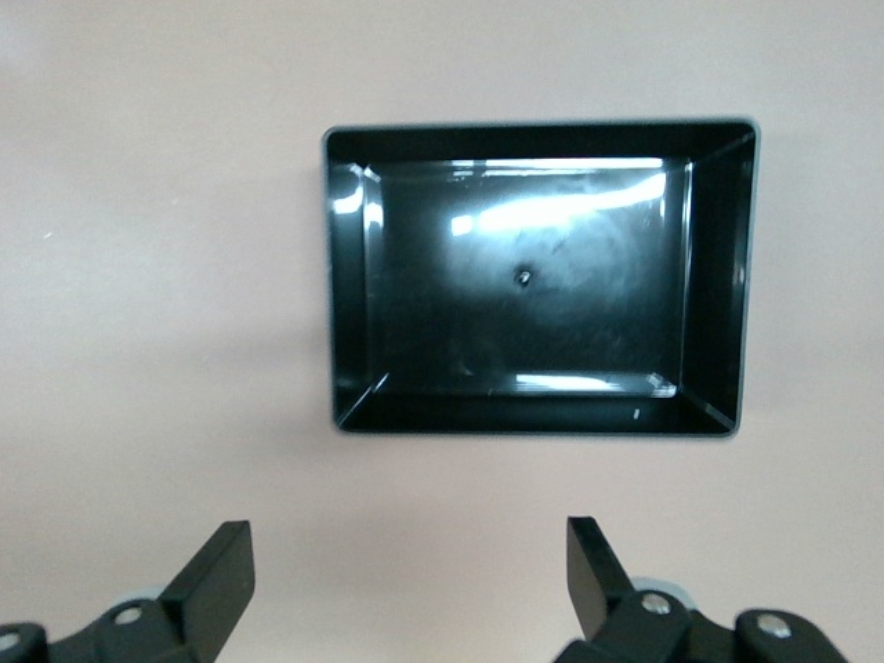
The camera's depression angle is 81 degrees.
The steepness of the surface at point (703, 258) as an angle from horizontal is 83 degrees.
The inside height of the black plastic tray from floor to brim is 0.08 metres.
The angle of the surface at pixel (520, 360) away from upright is 89 degrees.
